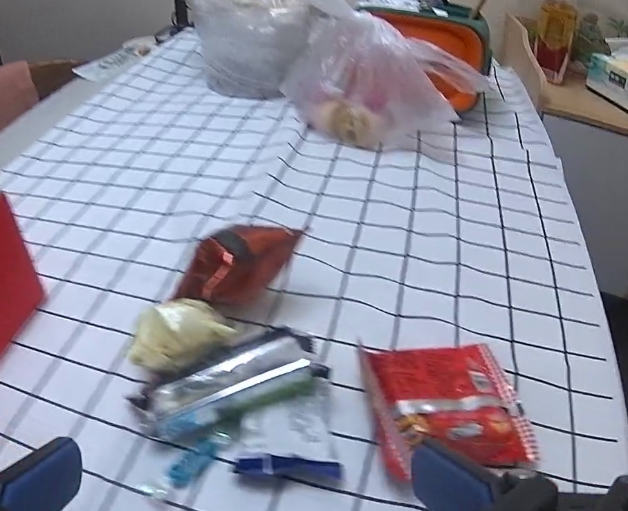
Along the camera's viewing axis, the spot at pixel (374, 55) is 0.546 meters out.
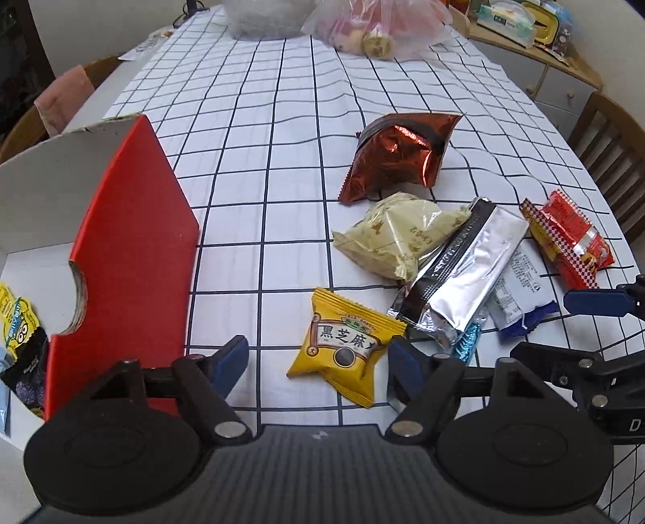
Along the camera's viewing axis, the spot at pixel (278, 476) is 0.046 meters out.
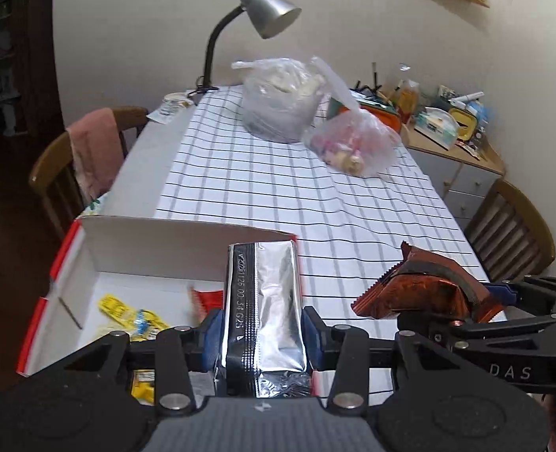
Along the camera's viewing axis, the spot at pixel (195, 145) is 0.657 meters out.
